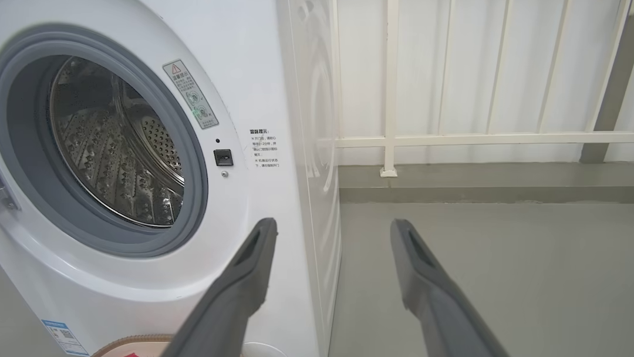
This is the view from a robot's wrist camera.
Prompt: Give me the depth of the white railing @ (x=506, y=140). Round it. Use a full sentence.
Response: The estimated depth of the white railing @ (x=506, y=140) from the camera is 44 inches.

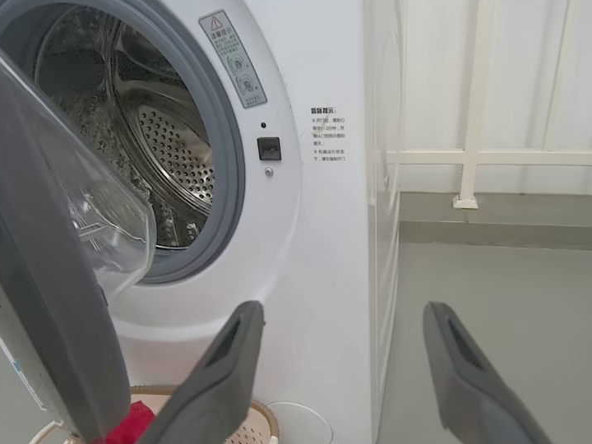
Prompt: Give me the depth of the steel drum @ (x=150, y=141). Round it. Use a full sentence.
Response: The estimated depth of the steel drum @ (x=150, y=141) from the camera is 32 inches.

